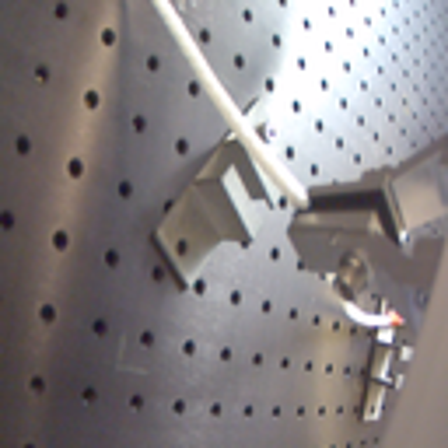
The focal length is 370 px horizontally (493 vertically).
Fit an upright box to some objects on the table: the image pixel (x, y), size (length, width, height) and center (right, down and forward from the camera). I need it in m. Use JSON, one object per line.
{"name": "metal bracket", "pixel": [222, 201], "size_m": [0.060, 0.035, 0.029], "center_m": [-0.001, -0.004, 0.181]}

